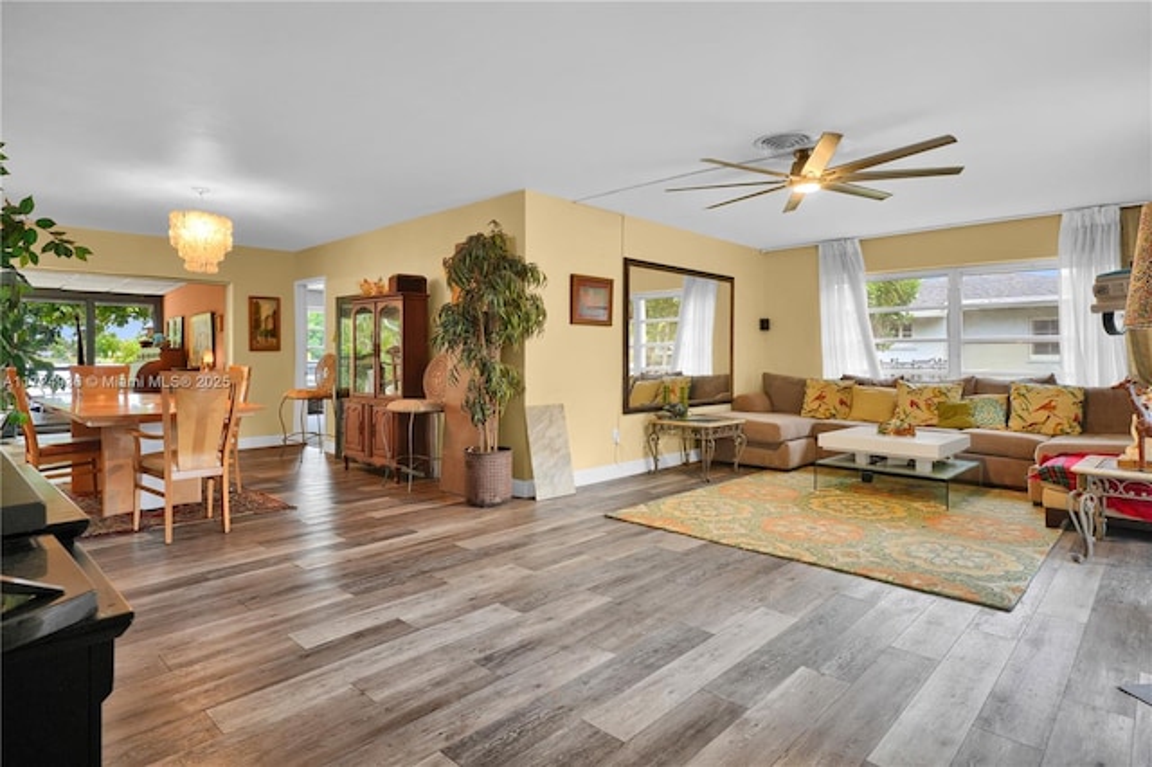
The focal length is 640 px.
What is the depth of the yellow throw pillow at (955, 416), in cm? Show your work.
Endpoints: (937, 414), (972, 414)
Physical span ≈ 32.9 cm
Span in the image = 972 − 937 = 35 px
Depth = focal length × physical span / span in the image = 640 × 32.9 / 35 = 601.6 cm
